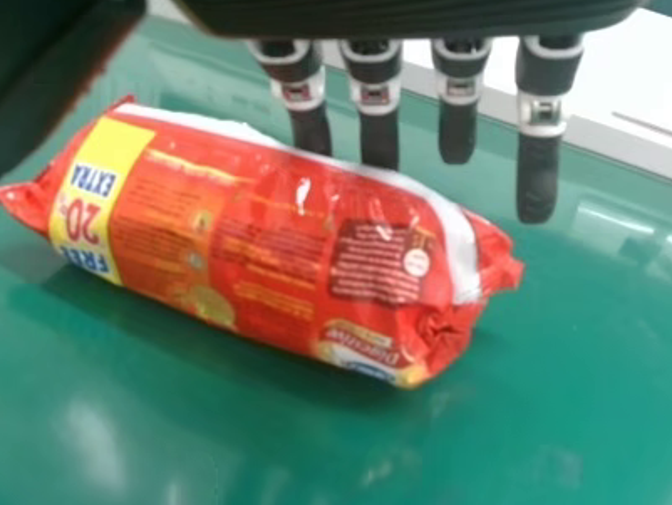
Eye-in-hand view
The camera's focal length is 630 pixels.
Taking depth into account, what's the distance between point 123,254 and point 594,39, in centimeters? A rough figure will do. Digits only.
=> 36
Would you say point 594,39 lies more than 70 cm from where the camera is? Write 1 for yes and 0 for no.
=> 0
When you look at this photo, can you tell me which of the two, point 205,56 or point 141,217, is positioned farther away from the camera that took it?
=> point 205,56
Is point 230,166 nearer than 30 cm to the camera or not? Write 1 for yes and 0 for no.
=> 1
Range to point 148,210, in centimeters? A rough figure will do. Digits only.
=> 17
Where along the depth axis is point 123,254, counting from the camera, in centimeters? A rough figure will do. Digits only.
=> 17
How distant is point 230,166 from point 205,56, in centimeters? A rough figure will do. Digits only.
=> 29
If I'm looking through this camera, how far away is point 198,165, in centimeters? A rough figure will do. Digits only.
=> 17
